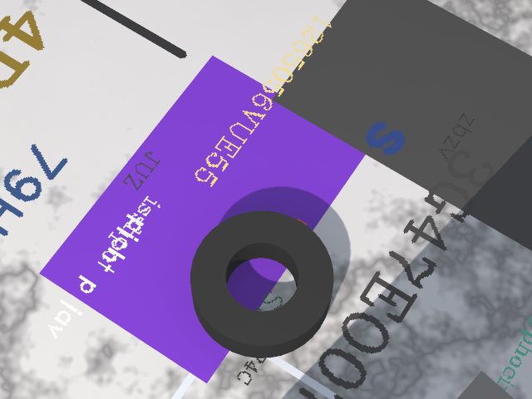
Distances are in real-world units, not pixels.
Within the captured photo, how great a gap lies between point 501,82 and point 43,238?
236 millimetres

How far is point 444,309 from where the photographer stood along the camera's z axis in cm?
49.0

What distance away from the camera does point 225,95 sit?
0.534m

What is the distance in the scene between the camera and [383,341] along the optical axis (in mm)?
483

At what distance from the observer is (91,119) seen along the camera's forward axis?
0.527 m

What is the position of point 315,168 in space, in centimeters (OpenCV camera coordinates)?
(2.4, -1.5, 51.8)

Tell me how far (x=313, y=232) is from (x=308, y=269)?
0.018 meters

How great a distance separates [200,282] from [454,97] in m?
0.162

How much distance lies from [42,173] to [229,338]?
12.6 cm

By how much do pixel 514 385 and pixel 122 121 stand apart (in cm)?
22.1

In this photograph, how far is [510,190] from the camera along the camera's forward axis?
1.690 ft

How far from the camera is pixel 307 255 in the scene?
479 mm

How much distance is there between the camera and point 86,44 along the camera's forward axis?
1.786ft

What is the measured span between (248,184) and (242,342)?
0.086 m

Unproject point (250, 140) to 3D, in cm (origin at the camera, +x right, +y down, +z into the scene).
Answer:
(-0.7, -2.9, 52.4)

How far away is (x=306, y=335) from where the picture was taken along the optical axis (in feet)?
1.544

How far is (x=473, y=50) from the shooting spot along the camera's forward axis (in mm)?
547

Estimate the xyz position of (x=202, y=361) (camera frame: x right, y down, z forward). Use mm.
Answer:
(-28, 71, 478)
